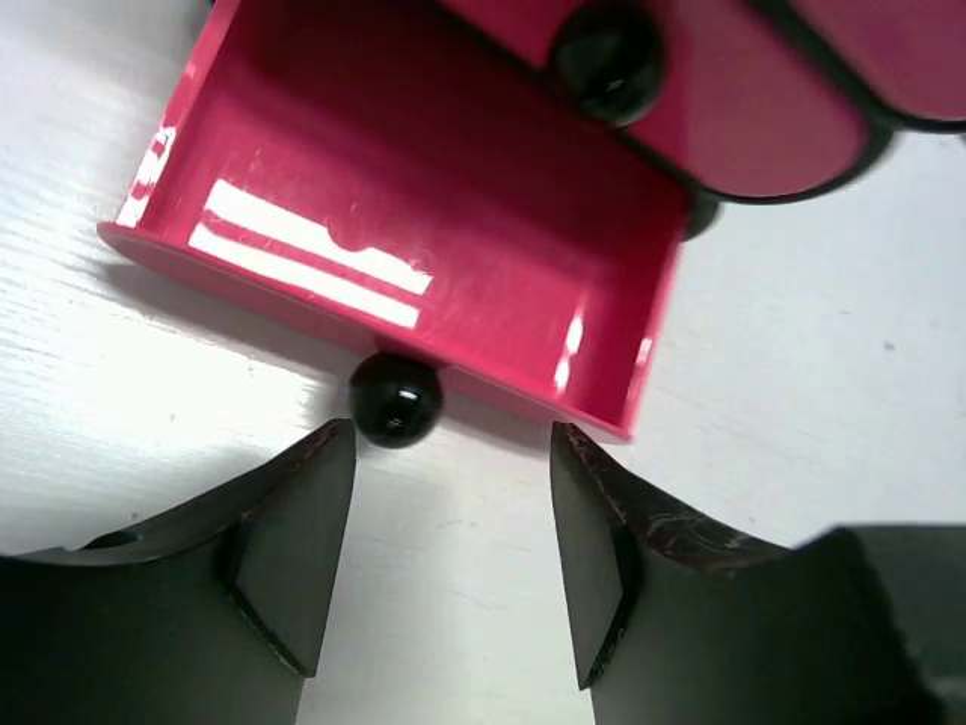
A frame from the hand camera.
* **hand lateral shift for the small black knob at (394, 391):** left: 1.8 centimetres
